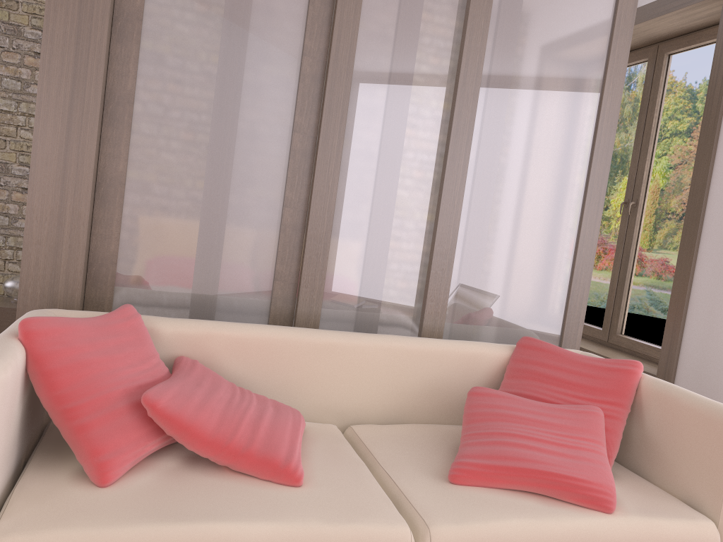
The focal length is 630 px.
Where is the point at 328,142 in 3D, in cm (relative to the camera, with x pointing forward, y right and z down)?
(249, -13, -51)

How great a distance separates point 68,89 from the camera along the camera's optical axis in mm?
2146

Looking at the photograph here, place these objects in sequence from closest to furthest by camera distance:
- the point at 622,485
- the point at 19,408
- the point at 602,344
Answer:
the point at 19,408, the point at 622,485, the point at 602,344

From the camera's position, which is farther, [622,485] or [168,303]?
[168,303]

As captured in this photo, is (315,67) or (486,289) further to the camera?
(486,289)

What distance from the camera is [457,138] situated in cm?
260

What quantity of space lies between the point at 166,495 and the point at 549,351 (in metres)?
1.52

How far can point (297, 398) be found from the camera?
2274 millimetres

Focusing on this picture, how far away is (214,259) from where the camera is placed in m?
2.47

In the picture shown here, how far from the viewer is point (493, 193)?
106 inches

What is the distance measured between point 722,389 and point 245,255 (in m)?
2.67

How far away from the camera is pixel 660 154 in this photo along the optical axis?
14.6 feet

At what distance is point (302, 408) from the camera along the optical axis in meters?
2.29

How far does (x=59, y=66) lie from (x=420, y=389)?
1.73m

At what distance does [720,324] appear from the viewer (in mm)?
3443

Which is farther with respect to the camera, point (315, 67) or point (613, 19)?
point (613, 19)

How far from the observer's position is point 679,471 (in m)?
2.07

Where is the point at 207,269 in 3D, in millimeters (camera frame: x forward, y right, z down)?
(2471, -609, -4)

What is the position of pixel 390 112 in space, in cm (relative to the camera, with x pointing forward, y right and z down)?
(257, 12, -65)

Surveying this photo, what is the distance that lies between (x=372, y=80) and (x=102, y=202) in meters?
1.15

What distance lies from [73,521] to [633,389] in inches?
72.4

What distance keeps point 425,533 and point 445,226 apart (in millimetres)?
1354

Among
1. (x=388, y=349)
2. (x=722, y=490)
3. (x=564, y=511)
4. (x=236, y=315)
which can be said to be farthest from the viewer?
(x=236, y=315)
